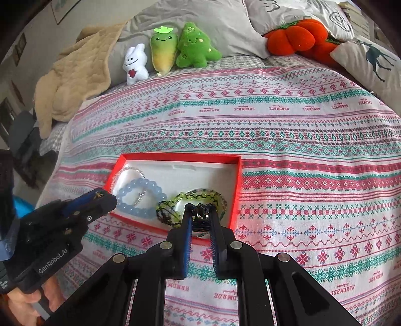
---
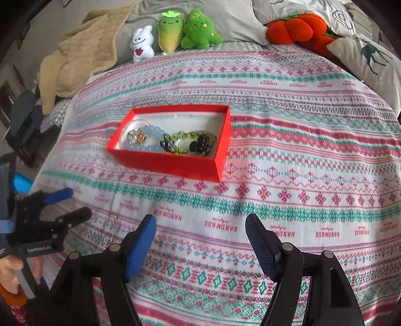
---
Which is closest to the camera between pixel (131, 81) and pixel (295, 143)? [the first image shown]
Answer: pixel (295, 143)
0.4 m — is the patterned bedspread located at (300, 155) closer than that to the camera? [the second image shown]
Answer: yes
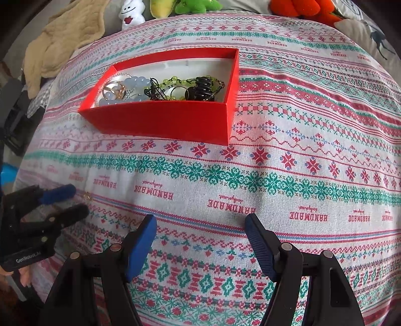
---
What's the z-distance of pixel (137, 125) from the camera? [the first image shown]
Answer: about 0.33 m
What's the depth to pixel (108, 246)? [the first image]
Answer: about 0.19 m
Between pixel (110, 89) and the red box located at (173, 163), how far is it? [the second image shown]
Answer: about 0.46 m
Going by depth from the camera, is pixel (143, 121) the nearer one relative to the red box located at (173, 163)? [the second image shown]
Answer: no
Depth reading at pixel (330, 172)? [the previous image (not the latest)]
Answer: about 0.17 m
